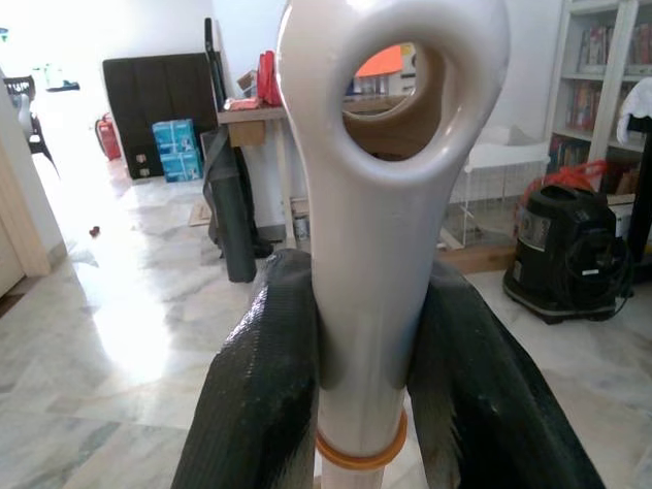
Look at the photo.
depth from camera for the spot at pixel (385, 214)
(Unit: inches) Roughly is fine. 2
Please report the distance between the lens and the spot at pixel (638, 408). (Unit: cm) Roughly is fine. 104
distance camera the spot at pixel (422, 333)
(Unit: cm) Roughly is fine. 8
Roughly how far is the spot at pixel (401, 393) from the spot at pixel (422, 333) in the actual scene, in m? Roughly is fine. 0.02
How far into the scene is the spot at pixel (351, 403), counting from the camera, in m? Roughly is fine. 0.09
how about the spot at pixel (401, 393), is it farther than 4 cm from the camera Yes.
